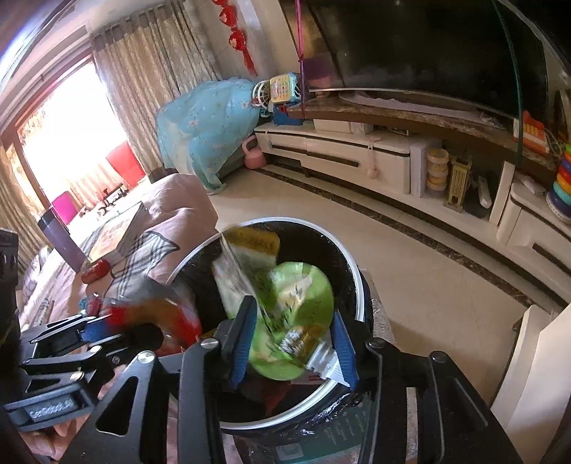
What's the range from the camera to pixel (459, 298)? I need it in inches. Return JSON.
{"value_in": 21.8}

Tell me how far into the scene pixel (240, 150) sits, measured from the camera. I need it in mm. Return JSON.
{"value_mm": 1538}

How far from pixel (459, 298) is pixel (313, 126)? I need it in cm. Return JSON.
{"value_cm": 106.9}

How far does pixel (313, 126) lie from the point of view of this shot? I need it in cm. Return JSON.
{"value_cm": 107.9}

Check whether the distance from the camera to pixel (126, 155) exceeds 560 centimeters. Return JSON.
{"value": false}

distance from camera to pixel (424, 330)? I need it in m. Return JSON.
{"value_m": 0.535}

